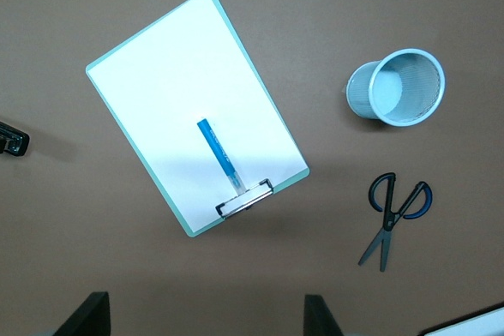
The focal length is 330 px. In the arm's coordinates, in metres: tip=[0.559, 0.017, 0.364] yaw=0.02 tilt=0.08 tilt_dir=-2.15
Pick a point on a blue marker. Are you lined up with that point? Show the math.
Blue marker: pixel (204, 125)
Spot straight below the gripper: (232, 179)
Error right in the image ~ -0.040 m
Error up in the image ~ 0.083 m
Image right, in the arm's axes = (cos(yaw), sin(yaw)) = (cos(0.02), sin(0.02)) = (1.000, 0.020)
Image up, in the arm's axes = (-sin(yaw), cos(yaw)) = (-0.020, 1.000)
Move = error right * image right + error up * image up = -0.040 * (1.000, 0.020) + 0.083 * (-0.020, 1.000) = (-0.042, 0.082) m
Target = tip + move = (0.559, 0.017) + (-0.042, 0.082) = (0.517, 0.099) m
Length of the move = sqrt((-0.042)**2 + 0.082**2) = 0.092 m
Lined up (within 0.02 m)? 0.092 >= 0.02, so no
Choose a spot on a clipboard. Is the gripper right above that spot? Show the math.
Clipboard: pixel (184, 71)
Spot straight below the gripper: (232, 179)
Error right in the image ~ -0.069 m
Error up in the image ~ 0.162 m
Image right, in the arm's axes = (cos(yaw), sin(yaw)) = (cos(0.02), sin(0.02)) = (1.000, 0.020)
Image up, in the arm's axes = (-sin(yaw), cos(yaw)) = (-0.020, 1.000)
Move = error right * image right + error up * image up = -0.069 * (1.000, 0.020) + 0.162 * (-0.020, 1.000) = (-0.072, 0.161) m
Target = tip + move = (0.559, 0.017) + (-0.072, 0.161) = (0.487, 0.178) m
Length of the move = sqrt((-0.072)**2 + 0.161**2) = 0.176 m
Lined up (within 0.02 m)? 0.176 >= 0.02, so no
